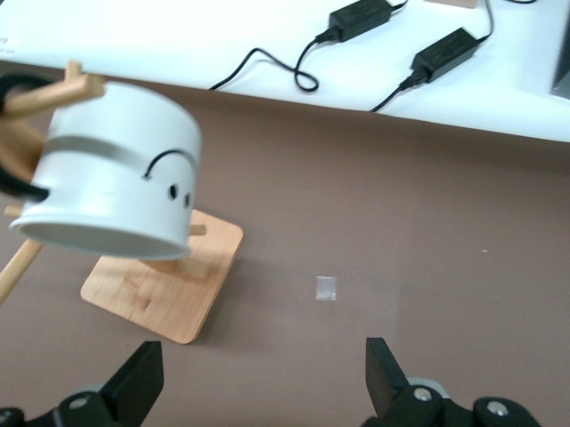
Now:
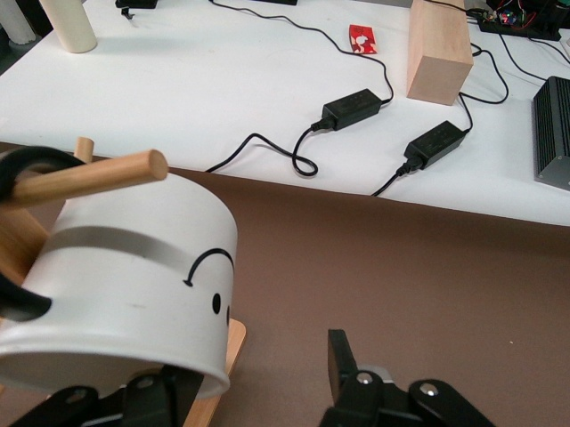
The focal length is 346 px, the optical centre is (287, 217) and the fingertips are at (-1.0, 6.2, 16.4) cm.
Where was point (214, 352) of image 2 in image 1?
[171, 227]
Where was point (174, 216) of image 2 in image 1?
[133, 125]
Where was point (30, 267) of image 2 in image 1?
[36, 166]
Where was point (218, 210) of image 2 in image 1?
[175, 119]
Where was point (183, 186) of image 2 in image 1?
[141, 100]
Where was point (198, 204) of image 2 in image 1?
[154, 114]
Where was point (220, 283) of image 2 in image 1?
[176, 177]
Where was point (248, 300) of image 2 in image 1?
[245, 207]
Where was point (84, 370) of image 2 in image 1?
[85, 236]
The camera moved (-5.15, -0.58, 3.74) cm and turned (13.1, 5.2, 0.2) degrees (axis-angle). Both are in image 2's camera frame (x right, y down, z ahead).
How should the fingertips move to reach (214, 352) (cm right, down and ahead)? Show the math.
Same point in image 1: (171, 227)
Lens distortion: small
With the camera's turn undone = (171, 227) rotated by (-13.1, -5.2, -0.2) degrees = (130, 311)
Parallax in x = 130 - 214 = -84 px
Pixels from centre = 130 - 287 = -157 px
Depth = (focal length × move right - pixels from centre × move ahead) / parallax = (346 × (-5.15) - (-157) × 3.74) / (-84) = (-1781.9 - (-587.18)) / (-84) = -1194.72 / (-84) = 14.2 cm
Right of the camera = (x - centre x) × depth / focal length = (214 - 287) × 14.2 / 346 = -3.0 cm
Down from the camera = (y - centre y) × depth / focal length = (352 - 217) × 14.2 / 346 = 5.5 cm
Offset = (right, down, depth) - fingertips = (-3.0, 5.5, 14.2) - (-1.0, 6.2, 16.4) = (-2.0, -0.7, -2.2) cm
Between the fingers? yes
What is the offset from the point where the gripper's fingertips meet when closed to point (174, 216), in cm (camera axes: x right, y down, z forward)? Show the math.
Same point in image 1: (133, 125)
Lens distortion: small
With the camera's turn undone = (133, 125) rotated by (-13.1, -5.2, -0.2) degrees = (100, 205)
Parallax in x = 100 - 174 = -74 px
Pixels from centre = 100 - 287 = -187 px
Depth = (focal length × move right - pixels from centre × move ahead) / parallax = (346 × (-5.15) - (-187) × 3.74) / (-74) = (-1781.9 - (-699.38)) / (-74) = -1082.52 / (-74) = 14.6 cm
Right of the camera = (x - centre x) × depth / focal length = (174 - 287) × 14.6 / 346 = -4.8 cm
Down from the camera = (y - centre y) × depth / focal length = (216 - 217) × 14.6 / 346 = 0.0 cm
Offset = (right, down, depth) - fingertips = (-4.8, 0.0, 14.6) - (-1.0, 6.2, 16.4) = (-3.8, -6.2, -1.8) cm
Between the fingers? no
